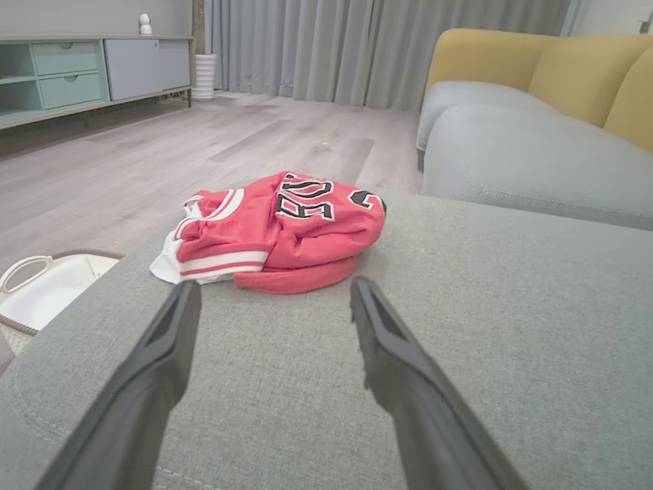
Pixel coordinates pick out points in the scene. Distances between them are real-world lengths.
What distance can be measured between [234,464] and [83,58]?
2327 mm

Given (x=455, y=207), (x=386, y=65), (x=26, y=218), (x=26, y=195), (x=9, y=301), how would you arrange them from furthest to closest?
1. (x=386, y=65)
2. (x=26, y=195)
3. (x=26, y=218)
4. (x=9, y=301)
5. (x=455, y=207)

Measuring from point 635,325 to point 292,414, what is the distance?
0.907 ft

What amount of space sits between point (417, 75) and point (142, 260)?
12.537 ft

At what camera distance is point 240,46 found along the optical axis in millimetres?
3820

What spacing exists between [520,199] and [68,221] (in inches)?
49.03

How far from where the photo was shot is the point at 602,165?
872mm

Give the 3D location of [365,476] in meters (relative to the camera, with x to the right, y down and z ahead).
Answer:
(0.021, 0.126, 0.209)

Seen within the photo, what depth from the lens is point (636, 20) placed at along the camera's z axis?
7.069 feet

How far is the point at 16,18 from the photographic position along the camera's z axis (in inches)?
71.01

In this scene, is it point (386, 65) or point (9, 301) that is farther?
point (386, 65)

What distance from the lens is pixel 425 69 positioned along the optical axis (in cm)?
366.6

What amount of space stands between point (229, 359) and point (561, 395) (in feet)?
0.703

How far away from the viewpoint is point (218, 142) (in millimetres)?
2156

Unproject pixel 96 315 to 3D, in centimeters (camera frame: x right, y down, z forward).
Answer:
(-18.3, 5.6, 28.5)

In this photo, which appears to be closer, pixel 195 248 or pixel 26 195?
pixel 195 248

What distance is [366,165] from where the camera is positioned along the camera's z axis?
2041 millimetres

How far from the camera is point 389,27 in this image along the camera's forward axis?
3563 millimetres

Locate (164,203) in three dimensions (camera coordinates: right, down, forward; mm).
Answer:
(-590, -152, 1349)

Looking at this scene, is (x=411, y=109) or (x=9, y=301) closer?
(x=9, y=301)

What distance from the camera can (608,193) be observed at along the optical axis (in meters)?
0.752

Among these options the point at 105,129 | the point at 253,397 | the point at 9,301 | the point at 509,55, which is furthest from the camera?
the point at 509,55

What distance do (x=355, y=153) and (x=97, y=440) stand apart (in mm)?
2273
